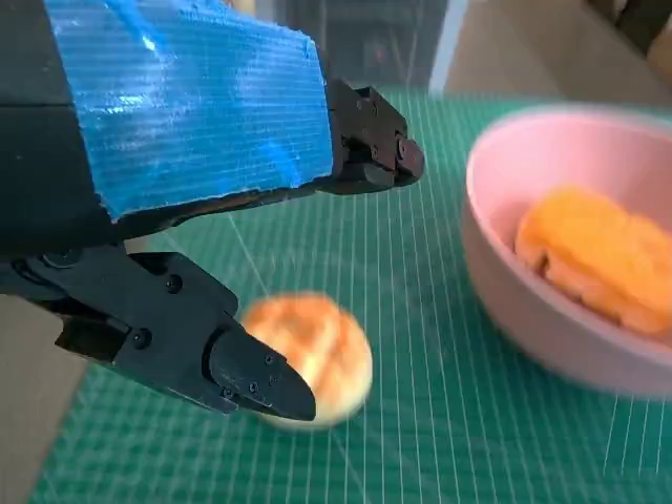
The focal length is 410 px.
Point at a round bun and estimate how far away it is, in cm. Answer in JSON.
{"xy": [314, 355], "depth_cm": 20.1}
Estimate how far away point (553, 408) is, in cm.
24.0
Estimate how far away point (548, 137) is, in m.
0.283
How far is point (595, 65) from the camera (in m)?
1.996
